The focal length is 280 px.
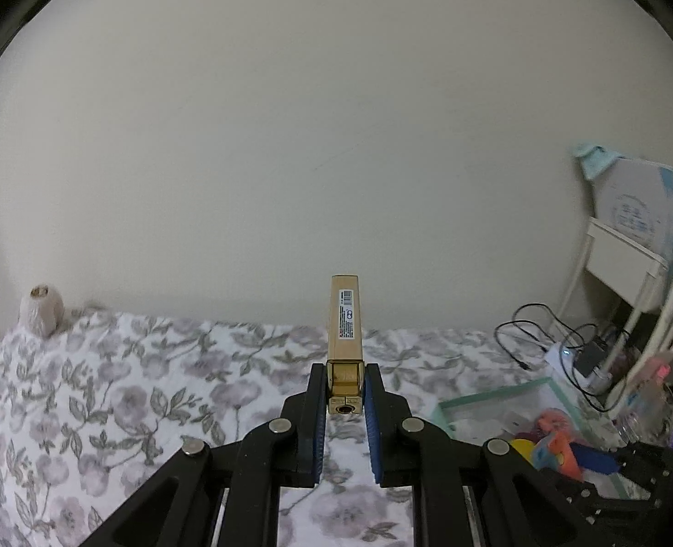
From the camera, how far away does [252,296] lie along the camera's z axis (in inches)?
18.75

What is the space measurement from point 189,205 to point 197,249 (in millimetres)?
77

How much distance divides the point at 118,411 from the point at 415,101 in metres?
0.604

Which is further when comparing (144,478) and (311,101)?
(311,101)

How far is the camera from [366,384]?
0.348 ft

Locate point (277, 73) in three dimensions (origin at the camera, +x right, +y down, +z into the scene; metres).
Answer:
(-0.087, -0.301, 0.337)

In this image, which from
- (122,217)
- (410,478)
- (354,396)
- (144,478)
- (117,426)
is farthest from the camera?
(122,217)

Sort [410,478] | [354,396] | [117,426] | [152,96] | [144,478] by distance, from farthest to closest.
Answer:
[152,96], [117,426], [144,478], [354,396], [410,478]

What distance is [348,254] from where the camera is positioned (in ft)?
1.508

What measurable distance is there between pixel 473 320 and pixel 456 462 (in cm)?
53.9

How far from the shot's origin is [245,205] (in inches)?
16.45

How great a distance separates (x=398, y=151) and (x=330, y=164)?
0.348ft

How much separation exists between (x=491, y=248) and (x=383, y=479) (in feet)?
1.659

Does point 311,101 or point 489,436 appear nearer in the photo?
point 489,436

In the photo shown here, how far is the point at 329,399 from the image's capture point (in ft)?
0.345

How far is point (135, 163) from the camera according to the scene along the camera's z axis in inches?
14.50

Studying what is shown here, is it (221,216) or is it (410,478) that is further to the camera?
(221,216)

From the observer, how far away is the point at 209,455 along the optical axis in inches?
2.40

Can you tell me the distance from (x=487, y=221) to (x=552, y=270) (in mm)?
234

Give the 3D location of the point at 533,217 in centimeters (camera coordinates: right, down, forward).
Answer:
(38.1, -11.9, 44.5)

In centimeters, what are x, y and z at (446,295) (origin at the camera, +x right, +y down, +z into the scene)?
(20.7, 3.8, 50.2)

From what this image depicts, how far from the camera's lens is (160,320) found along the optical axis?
16.91 inches

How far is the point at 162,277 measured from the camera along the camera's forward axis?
454 millimetres
